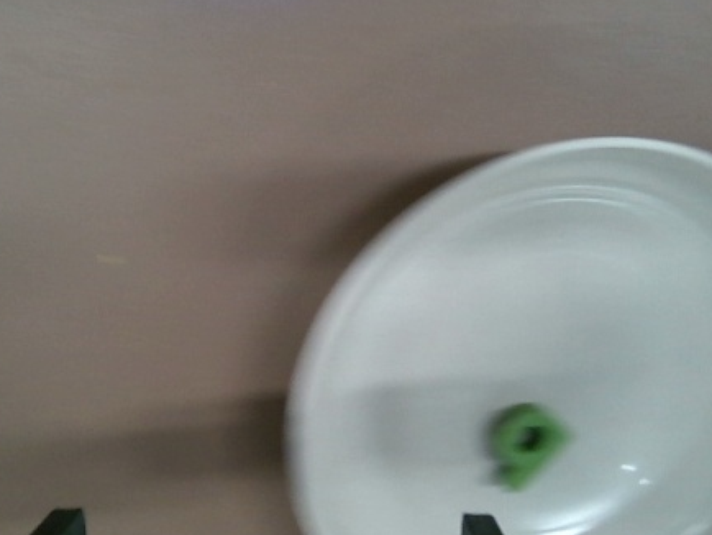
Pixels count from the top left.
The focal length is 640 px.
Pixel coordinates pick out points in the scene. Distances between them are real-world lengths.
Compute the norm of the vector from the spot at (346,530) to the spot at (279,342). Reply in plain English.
I'd say 74 mm.
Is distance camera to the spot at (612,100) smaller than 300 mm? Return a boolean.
True
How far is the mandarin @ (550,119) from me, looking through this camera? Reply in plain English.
I don't see a mandarin.
